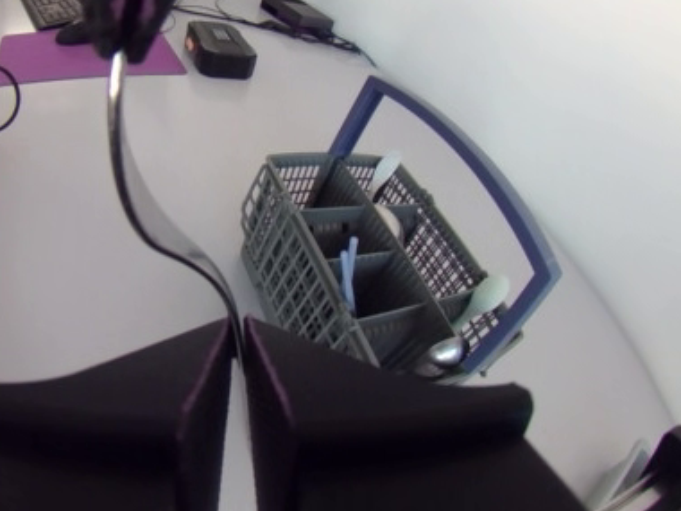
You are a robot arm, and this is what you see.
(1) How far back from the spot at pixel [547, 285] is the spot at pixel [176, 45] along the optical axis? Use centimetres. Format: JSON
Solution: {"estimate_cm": 48.5}
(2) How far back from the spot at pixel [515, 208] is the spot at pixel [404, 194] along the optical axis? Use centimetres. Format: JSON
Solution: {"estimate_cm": 19.0}
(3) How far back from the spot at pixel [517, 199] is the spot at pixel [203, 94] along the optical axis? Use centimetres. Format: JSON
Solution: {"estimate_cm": 36.5}
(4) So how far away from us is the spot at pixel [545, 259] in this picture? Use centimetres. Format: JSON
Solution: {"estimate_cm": 20.8}
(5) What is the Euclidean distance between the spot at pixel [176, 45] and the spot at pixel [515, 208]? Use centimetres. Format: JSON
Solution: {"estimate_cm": 74.5}
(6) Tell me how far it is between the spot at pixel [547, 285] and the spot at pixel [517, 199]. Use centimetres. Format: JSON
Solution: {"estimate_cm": 5.4}
